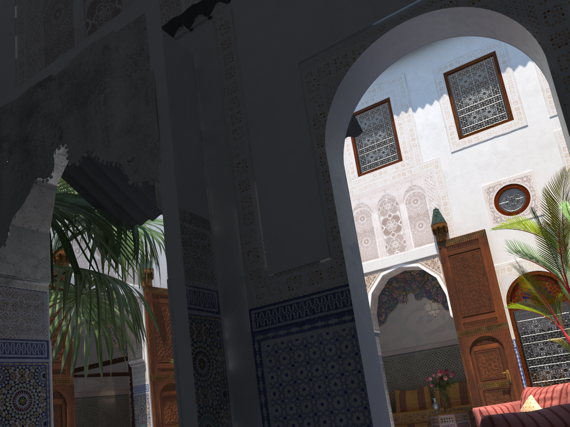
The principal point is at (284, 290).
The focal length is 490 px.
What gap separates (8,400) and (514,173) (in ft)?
18.6

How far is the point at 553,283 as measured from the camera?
544cm

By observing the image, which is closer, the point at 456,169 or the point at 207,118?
the point at 207,118

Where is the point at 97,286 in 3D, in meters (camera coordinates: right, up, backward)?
(-1.07, 0.02, -2.77)

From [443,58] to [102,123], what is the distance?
5.79 meters

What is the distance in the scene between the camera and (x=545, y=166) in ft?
18.4

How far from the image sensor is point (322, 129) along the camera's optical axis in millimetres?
1773

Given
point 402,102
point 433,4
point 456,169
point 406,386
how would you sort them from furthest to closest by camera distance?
point 406,386
point 402,102
point 456,169
point 433,4

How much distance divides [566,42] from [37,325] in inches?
95.8

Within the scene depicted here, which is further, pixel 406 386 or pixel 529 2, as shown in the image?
pixel 406 386

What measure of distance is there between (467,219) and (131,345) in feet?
13.8

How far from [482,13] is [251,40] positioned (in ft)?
3.11

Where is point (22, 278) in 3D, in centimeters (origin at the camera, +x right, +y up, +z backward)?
(-127, 6, -236)

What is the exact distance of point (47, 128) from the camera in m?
2.17

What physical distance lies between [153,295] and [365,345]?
17.0 ft

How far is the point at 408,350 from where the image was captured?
8.48 meters

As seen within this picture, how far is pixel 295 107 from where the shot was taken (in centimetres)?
184

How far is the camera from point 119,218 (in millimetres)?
3236

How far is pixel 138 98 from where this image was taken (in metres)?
1.88

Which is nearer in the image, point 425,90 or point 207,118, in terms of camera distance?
point 207,118

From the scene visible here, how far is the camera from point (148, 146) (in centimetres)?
181

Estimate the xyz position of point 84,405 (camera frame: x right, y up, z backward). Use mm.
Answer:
(-3410, -1959, -8286)

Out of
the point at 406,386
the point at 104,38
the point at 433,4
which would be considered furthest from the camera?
the point at 406,386
